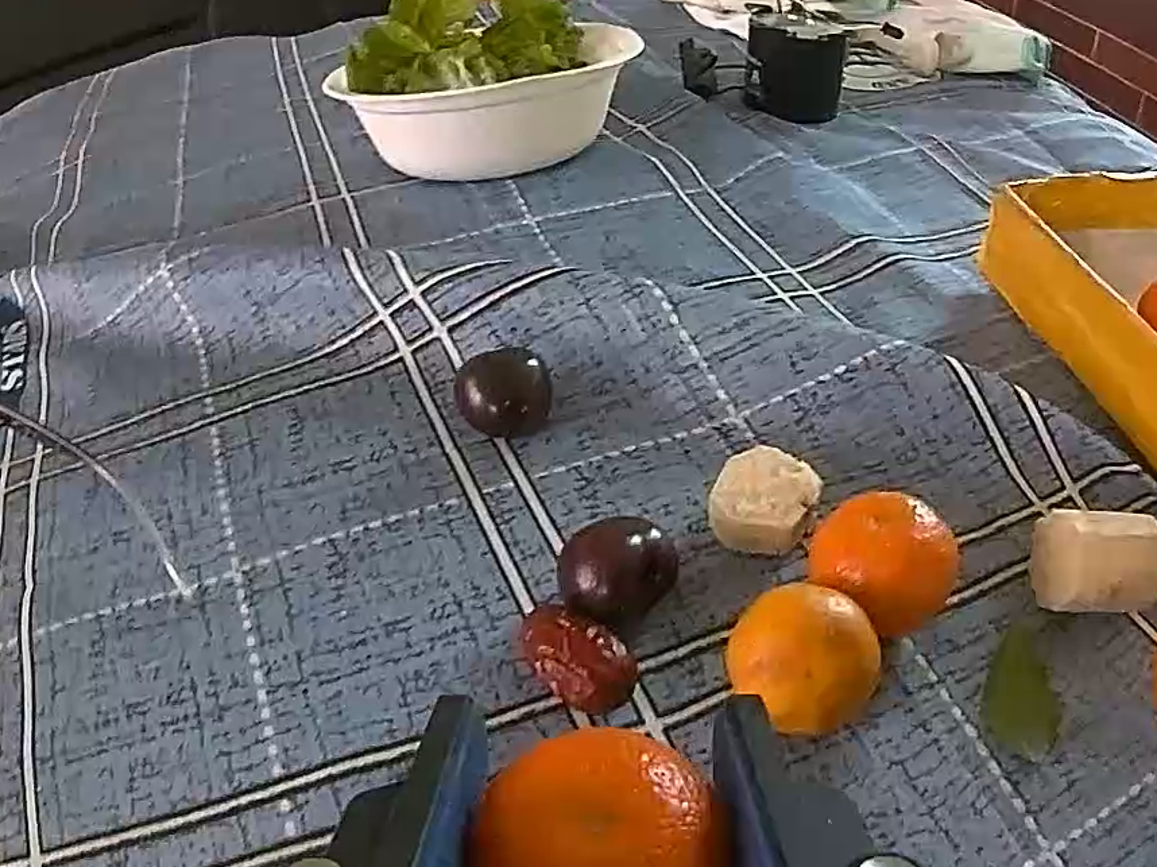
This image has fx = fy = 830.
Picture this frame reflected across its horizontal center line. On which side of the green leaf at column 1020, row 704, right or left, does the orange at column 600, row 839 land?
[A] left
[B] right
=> [A]
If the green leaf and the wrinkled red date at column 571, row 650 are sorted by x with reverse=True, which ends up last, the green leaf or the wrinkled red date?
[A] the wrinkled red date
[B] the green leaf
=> [A]
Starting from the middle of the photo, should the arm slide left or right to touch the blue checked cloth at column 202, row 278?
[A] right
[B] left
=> [B]
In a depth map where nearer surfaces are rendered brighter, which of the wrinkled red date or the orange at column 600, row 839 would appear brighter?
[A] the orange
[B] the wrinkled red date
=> [A]
